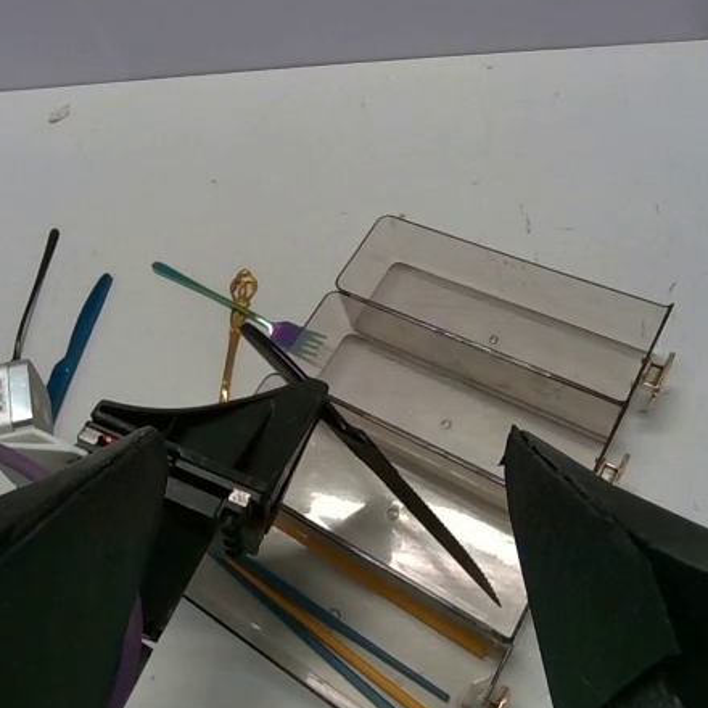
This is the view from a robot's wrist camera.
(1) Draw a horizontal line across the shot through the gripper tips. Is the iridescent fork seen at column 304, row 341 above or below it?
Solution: The iridescent fork seen at column 304, row 341 appears above the gripper tips in the shot.
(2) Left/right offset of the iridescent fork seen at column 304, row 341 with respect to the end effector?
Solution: Taken left-right from the claw, the iridescent fork seen at column 304, row 341 is located 4.0 cm to the left.
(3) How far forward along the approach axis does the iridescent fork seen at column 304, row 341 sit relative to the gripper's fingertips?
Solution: In the gripper's forward direction, the gap from the tips to the iridescent fork seen at column 304, row 341 measures 25.3 cm.
